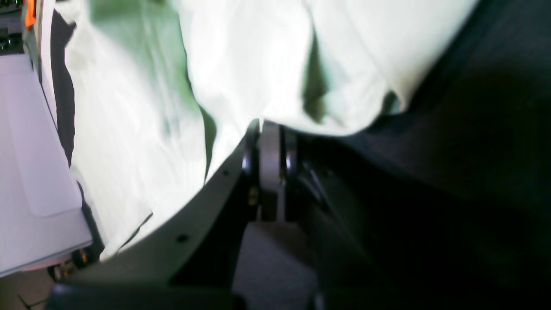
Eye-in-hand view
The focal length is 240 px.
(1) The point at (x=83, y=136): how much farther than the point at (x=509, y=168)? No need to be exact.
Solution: Roughly 331 millimeters.
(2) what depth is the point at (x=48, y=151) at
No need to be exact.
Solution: Roughly 572 millimeters.
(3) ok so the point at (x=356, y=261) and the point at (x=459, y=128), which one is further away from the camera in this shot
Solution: The point at (x=459, y=128).
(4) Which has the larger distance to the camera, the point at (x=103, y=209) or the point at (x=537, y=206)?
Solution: The point at (x=103, y=209).
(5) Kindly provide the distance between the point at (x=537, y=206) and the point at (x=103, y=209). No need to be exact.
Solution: Roughly 518 millimeters.
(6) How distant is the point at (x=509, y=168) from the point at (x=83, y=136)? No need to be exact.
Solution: Roughly 526 millimeters.
